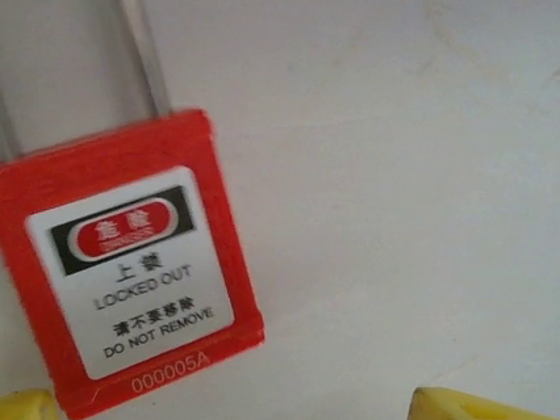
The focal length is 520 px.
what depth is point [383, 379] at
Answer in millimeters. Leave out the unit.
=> 135
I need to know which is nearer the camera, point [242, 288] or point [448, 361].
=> point [242, 288]
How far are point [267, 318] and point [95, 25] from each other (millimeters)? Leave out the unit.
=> 71
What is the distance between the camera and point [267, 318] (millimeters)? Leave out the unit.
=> 118
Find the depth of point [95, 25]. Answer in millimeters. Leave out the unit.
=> 92
